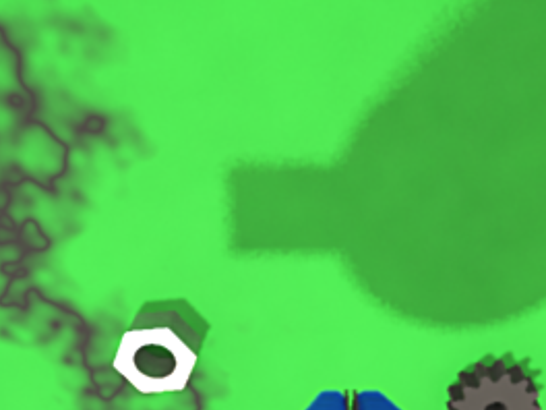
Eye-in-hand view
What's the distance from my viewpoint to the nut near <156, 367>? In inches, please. The nut near <156, 367> sits about 6.9 inches away.
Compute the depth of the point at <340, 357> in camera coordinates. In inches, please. 7.0 inches or so.
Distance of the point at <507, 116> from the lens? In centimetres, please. Its depth is about 15.0 centimetres.
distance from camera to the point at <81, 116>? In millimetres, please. The depth is 157 millimetres.
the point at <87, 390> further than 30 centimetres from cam no
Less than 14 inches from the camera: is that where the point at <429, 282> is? yes
